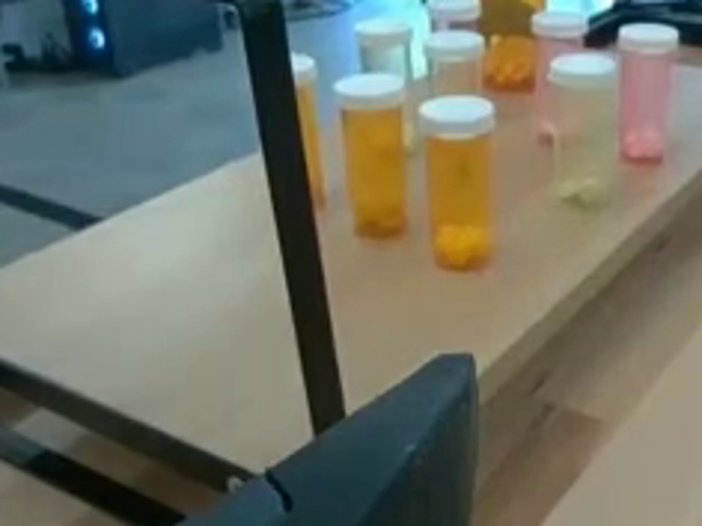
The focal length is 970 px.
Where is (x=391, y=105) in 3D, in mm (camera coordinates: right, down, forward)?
(17, -61, 380)

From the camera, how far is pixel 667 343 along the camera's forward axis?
1.270 feet

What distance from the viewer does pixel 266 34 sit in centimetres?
20.2

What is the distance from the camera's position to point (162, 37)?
3.708 m

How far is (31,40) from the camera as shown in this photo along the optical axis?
381.4cm

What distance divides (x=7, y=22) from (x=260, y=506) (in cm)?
402.2

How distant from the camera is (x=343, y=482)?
0.075m

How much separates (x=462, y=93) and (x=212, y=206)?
11.9cm

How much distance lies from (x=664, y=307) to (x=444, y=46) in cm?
15.1

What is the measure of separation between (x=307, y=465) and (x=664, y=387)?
31.0cm

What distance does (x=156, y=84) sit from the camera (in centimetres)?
351.4

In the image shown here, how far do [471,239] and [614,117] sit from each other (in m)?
0.096

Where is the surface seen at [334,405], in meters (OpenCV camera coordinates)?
(-0.003, 0.035, 0.246)

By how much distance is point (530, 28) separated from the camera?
53.1cm

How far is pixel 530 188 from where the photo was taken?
1.385 feet

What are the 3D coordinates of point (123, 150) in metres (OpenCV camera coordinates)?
(-0.630, -0.330, 2.991)

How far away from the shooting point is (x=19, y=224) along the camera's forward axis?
2598mm
